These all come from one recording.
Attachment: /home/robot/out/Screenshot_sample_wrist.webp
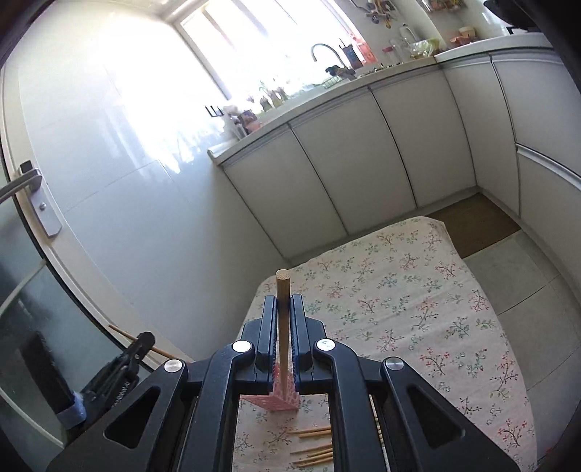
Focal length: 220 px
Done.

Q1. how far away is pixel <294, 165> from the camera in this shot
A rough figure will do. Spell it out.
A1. Ninety-nine centimetres

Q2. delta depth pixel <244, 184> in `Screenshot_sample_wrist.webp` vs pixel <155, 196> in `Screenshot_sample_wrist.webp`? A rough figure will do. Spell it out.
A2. Forty-four centimetres

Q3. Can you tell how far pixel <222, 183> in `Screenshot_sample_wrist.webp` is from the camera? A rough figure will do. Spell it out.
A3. One hundred two centimetres

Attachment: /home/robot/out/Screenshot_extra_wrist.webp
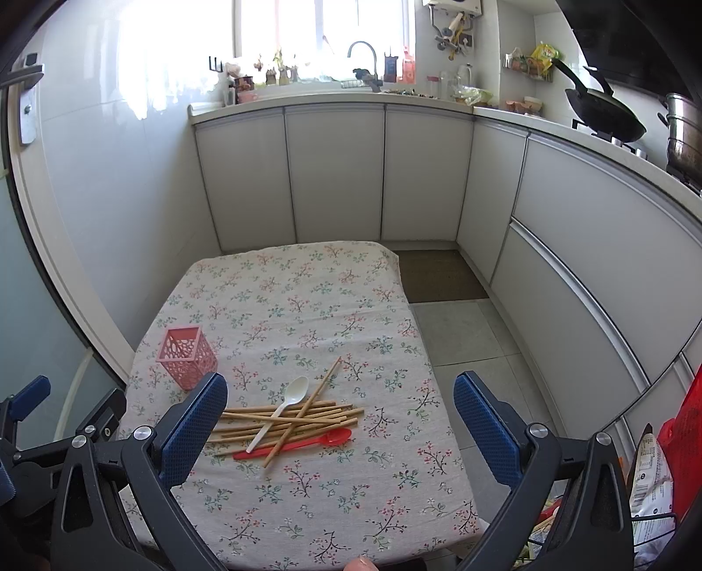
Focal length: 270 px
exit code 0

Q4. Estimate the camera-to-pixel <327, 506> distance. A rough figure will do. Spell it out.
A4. Twenty-nine centimetres

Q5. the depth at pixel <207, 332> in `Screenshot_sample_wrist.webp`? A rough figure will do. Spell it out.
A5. Sixty-five centimetres

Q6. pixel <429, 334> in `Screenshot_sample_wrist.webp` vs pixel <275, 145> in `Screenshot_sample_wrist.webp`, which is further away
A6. Pixel <275, 145> in `Screenshot_sample_wrist.webp`

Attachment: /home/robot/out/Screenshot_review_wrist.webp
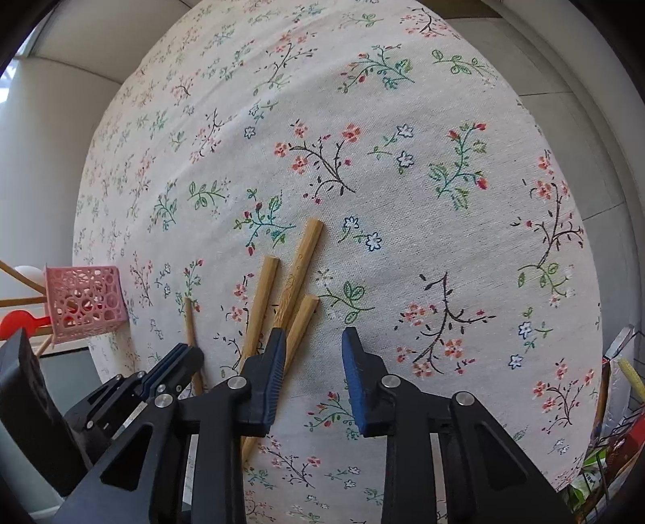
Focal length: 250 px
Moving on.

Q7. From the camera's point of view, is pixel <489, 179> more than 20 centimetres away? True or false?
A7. False

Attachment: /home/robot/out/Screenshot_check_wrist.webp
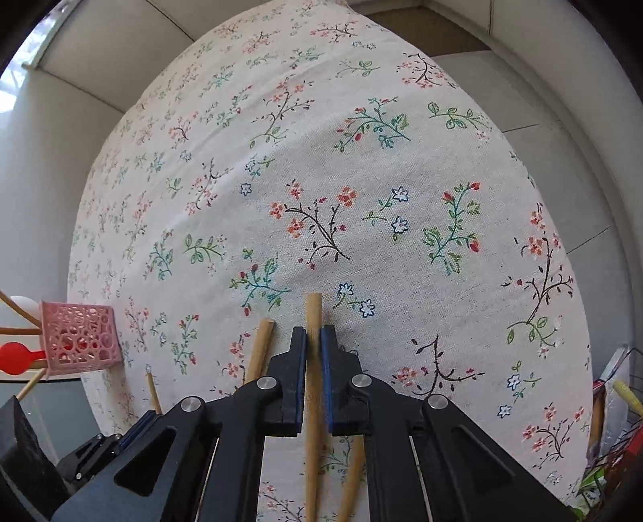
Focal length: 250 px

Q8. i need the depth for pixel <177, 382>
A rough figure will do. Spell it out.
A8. Seventeen centimetres

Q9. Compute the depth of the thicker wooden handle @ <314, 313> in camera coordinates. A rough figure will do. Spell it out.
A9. Thirteen centimetres

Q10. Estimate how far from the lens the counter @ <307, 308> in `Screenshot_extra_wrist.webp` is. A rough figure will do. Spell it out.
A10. Sixty centimetres

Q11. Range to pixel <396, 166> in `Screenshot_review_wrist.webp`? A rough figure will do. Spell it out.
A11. Twelve centimetres

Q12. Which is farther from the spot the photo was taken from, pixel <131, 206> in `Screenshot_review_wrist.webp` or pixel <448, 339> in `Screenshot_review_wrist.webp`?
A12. Pixel <131, 206> in `Screenshot_review_wrist.webp`

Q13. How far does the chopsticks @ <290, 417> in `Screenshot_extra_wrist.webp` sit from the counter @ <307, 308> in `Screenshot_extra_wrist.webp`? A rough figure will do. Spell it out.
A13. Twenty-seven centimetres

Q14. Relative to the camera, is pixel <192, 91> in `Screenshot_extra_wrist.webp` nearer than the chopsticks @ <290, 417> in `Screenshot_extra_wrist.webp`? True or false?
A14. False

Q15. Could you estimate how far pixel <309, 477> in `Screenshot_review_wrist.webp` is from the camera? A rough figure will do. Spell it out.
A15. Fourteen centimetres

